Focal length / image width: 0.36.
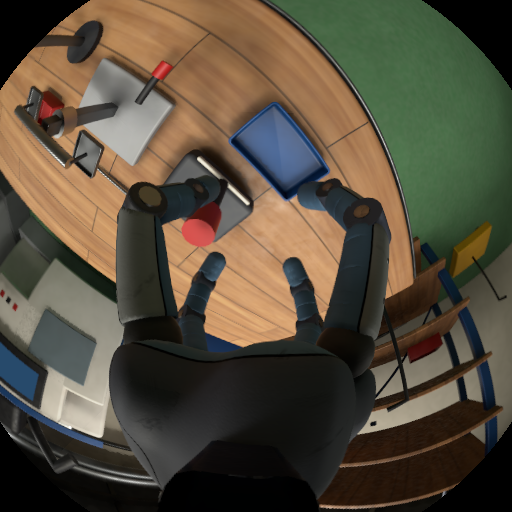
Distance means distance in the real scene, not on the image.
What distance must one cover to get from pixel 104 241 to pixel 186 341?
1.849 ft

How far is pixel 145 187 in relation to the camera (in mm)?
59

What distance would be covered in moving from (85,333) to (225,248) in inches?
93.31

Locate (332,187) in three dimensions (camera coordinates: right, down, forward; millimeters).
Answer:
(40, -36, 86)

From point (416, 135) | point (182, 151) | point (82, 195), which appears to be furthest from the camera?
point (416, 135)

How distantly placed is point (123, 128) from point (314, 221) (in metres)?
0.44

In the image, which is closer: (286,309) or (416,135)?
(286,309)

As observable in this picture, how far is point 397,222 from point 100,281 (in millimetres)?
3166

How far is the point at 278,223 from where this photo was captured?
1.284ft

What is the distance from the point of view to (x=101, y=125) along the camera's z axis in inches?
7.92

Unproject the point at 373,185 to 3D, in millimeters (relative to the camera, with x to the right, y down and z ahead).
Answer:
(244, -146, 308)

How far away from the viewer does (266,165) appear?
0.30 metres

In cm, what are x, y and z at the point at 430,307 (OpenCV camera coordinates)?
(240.7, 71.0, 164.8)

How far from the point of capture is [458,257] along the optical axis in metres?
1.29

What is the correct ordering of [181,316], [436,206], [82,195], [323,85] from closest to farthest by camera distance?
[181,316]
[323,85]
[82,195]
[436,206]

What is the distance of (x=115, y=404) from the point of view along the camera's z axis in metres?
0.02

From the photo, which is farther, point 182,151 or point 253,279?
point 253,279

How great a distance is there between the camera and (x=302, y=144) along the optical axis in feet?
0.88

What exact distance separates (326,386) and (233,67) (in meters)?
0.36

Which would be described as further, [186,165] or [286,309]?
[286,309]

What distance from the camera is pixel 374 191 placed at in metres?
0.32

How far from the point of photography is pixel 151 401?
2.6 centimetres

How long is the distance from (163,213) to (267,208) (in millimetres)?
319
